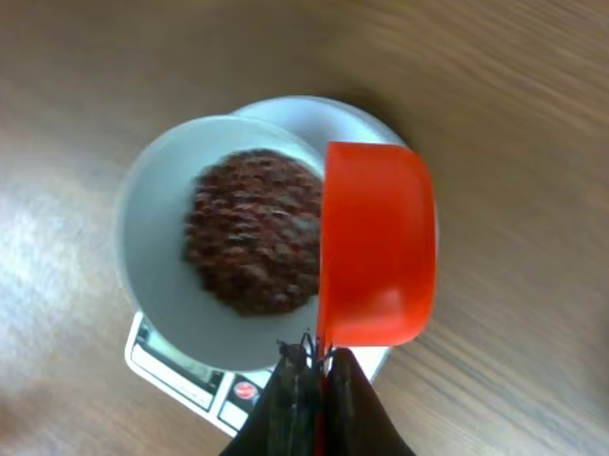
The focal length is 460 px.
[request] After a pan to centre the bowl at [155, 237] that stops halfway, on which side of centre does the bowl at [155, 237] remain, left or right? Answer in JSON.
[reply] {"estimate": "left"}
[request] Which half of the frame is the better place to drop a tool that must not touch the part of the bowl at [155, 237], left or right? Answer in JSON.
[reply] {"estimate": "right"}
